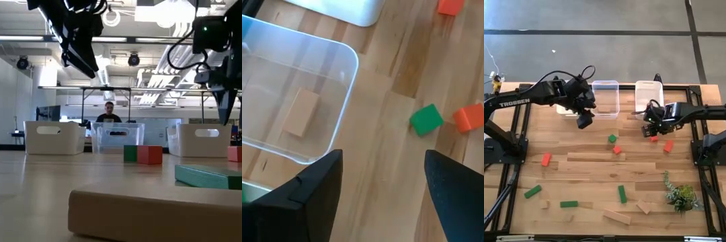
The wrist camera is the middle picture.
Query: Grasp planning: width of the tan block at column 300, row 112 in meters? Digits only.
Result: 0.033
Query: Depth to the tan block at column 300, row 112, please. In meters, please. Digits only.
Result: 0.289
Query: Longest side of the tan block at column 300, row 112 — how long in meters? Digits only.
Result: 0.063
